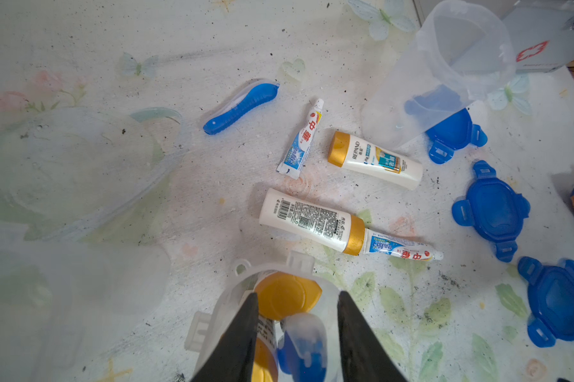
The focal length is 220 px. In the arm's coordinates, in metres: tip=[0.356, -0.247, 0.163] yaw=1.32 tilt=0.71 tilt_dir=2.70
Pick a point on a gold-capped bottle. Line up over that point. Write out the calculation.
Gold-capped bottle: pixel (283, 298)
Going straight down, the gripper lands at: (292, 288)
Offset right in the image: about -0.005 m
Offset up in the image: about -0.005 m
Image right, in the arm's axes = (cos(yaw), sin(yaw)) = (cos(1.32), sin(1.32)) = (0.248, 0.969)
Image up, in the arm's axes = (-sin(yaw), cos(yaw)) = (-0.969, 0.248)
Move = offset right * image right + offset up * image up = -0.005 * (0.248, 0.969) + (-0.005) * (-0.969, 0.248) = (0.004, -0.006) m
Goal = tip + move = (0.356, -0.247) + (0.004, -0.006) = (0.360, -0.253) m
Distance to move = sqrt(0.004^2 + (-0.006)^2) = 0.007 m
Already lined up (within 0.02 m)? 0.007 < 0.02, so yes
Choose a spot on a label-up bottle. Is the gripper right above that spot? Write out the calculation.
Label-up bottle: pixel (375, 160)
Going straight down, the gripper lands at: (292, 288)
Offset right in the image: about 0.112 m
Offset up in the image: about 0.110 m
Image right, in the arm's axes = (cos(yaw), sin(yaw)) = (cos(1.32), sin(1.32)) = (0.248, 0.969)
Image up, in the arm's axes = (-sin(yaw), cos(yaw)) = (-0.969, 0.248)
Move = offset right * image right + offset up * image up = 0.112 * (0.248, 0.969) + 0.110 * (-0.969, 0.248) = (-0.079, 0.136) m
Goal = tip + move = (0.356, -0.247) + (-0.079, 0.136) = (0.277, -0.111) m
Distance to move = sqrt((-0.079)^2 + 0.136^2) = 0.157 m
Lined up (within 0.02 m)? 0.157 >= 0.02, so no
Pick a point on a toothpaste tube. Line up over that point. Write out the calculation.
Toothpaste tube: pixel (402, 250)
Going straight down, the gripper lands at: (292, 288)
Offset right in the image: about 0.139 m
Offset up in the image: about 0.012 m
Image right, in the arm's axes = (cos(yaw), sin(yaw)) = (cos(1.32), sin(1.32)) = (0.248, 0.969)
Image up, in the arm's axes = (-sin(yaw), cos(yaw)) = (-0.969, 0.248)
Move = offset right * image right + offset up * image up = 0.139 * (0.248, 0.969) + 0.012 * (-0.969, 0.248) = (0.023, 0.138) m
Goal = tip + move = (0.356, -0.247) + (0.023, 0.138) = (0.379, -0.109) m
Distance to move = sqrt(0.023^2 + 0.138^2) = 0.140 m
Already lined up (within 0.02 m)? 0.140 >= 0.02, so no
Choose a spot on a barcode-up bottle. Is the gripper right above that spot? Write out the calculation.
Barcode-up bottle: pixel (309, 219)
Going straight down, the gripper lands at: (292, 288)
Offset right in the image: about 0.030 m
Offset up in the image: about 0.045 m
Image right, in the arm's axes = (cos(yaw), sin(yaw)) = (cos(1.32), sin(1.32)) = (0.248, 0.969)
Image up, in the arm's axes = (-sin(yaw), cos(yaw)) = (-0.969, 0.248)
Move = offset right * image right + offset up * image up = 0.030 * (0.248, 0.969) + 0.045 * (-0.969, 0.248) = (-0.036, 0.040) m
Goal = tip + move = (0.356, -0.247) + (-0.036, 0.040) = (0.320, -0.207) m
Distance to move = sqrt((-0.036)^2 + 0.040^2) = 0.054 m
Lined up (within 0.02 m)? 0.054 >= 0.02, so no
